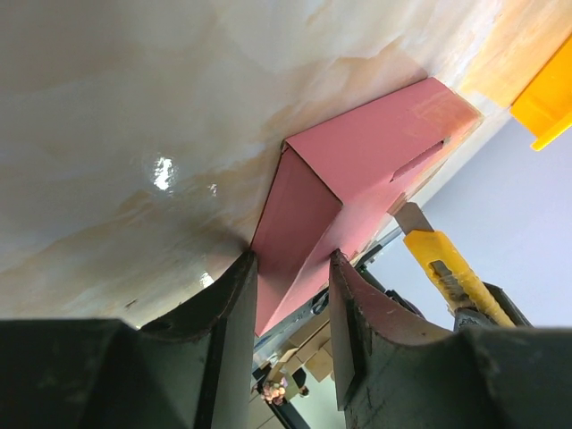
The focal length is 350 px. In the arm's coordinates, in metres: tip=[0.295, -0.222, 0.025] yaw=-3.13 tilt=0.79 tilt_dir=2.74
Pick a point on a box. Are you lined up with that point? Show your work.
Box: pixel (344, 169)
Going straight down, the gripper lands at: (292, 259)
Error right in the picture ≈ 0.017 m
Error up in the picture ≈ 0.061 m
Picture right, in the arm's axes = (cos(yaw), sin(yaw)) = (cos(-3.13), sin(-3.13)) = (-1.000, -0.012)
Picture up, in the arm's axes = (-sin(yaw), cos(yaw)) = (0.012, -1.000)
Move = error right × picture right + error up × picture up = 0.017 × (-1.000, -0.012) + 0.061 × (0.012, -1.000) = (-0.016, -0.061) m
New position = tip + move = (0.295, -0.222) + (-0.016, -0.061) = (0.279, -0.283) m
Length of the move = √((-0.016)² + (-0.061)²) = 0.063 m
Lined up (within 0.02 m)? 0.063 ≥ 0.02, so no
